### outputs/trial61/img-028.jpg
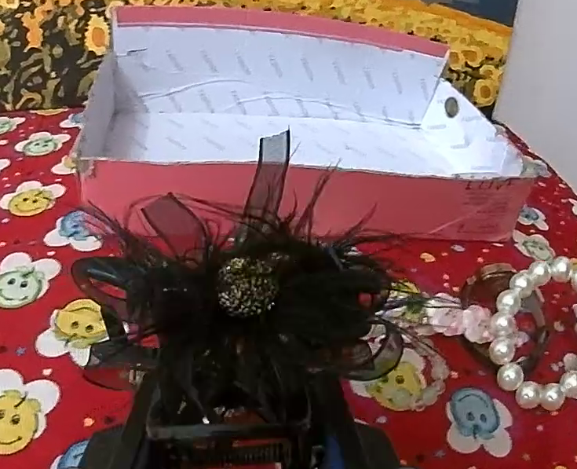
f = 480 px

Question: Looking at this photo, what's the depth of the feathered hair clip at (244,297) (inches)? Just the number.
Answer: 4.0

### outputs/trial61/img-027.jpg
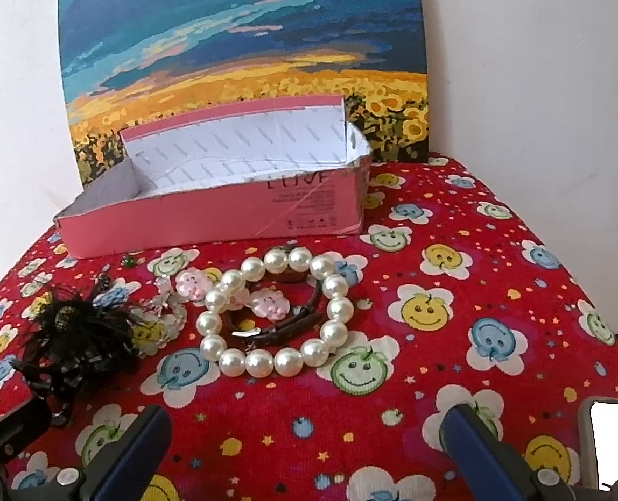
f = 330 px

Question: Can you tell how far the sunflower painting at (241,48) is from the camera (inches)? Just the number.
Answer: 13.5

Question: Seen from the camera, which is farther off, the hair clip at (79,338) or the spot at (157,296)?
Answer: spot at (157,296)

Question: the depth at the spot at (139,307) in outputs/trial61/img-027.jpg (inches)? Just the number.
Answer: 7.6

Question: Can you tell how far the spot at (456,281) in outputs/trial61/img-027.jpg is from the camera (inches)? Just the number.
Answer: 7.5

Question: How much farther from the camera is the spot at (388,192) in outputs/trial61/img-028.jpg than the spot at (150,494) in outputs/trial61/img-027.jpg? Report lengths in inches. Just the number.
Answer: 6.6

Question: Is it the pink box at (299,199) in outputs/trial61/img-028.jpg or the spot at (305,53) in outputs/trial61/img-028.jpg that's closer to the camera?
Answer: pink box at (299,199) in outputs/trial61/img-028.jpg

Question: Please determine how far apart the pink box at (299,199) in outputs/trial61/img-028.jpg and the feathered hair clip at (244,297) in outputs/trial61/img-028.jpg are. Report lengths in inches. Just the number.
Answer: 6.0

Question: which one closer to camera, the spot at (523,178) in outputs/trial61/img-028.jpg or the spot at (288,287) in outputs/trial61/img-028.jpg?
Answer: spot at (288,287) in outputs/trial61/img-028.jpg

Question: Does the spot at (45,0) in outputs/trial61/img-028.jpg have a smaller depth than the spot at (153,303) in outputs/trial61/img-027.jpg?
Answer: No.

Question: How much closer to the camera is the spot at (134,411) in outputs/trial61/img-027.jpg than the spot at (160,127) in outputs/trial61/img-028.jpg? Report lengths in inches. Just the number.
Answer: 8.7

